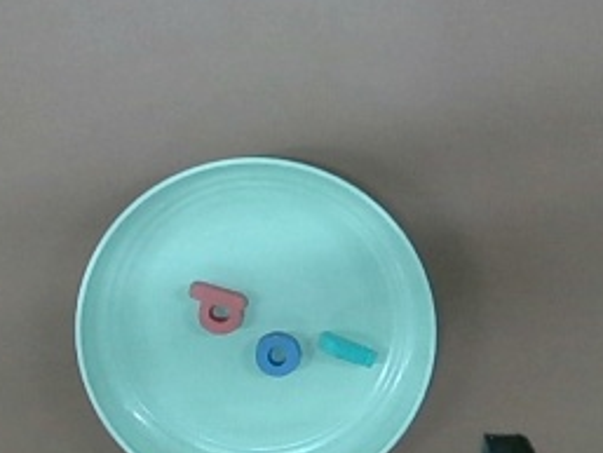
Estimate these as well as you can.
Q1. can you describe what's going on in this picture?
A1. a round, pale turquoise plate sits on a plain grey-brown surface, with three small pieces on it: a red one shaped like a letter, a blue ring and a teal stick. a bit of something dark pokes in at the bottom right edge.

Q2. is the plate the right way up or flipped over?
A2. it's the right way up.

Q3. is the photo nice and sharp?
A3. not really, it's a bit soft and grainy.

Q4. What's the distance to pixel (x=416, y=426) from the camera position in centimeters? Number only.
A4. 54.9

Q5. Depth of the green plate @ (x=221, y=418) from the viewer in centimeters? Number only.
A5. 54.2

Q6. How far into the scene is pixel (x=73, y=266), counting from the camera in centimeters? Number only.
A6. 52.7

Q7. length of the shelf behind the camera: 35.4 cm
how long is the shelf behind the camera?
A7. 35.4 cm

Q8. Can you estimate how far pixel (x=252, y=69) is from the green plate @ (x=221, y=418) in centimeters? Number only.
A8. 20.3

